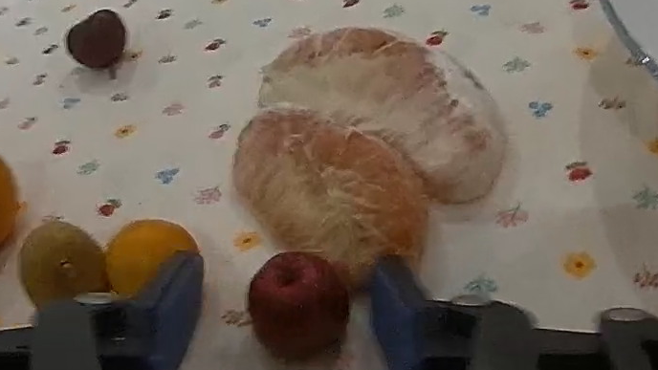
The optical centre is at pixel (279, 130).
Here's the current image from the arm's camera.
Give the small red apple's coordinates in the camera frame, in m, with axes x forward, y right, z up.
(0.151, 0.003, -0.045)

